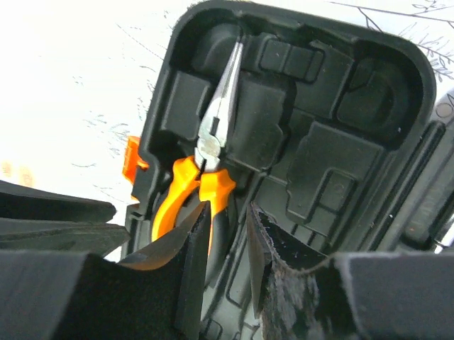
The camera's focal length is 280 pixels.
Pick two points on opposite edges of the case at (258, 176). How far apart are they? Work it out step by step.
True span ≈ 17.8 cm
Opposite edges: (139, 149), (437, 218)
Span in the image = √((437 - 139)² + (218 - 149)²) = 306 px
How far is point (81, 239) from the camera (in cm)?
16.8
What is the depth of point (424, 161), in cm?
12.4
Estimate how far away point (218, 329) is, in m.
0.220
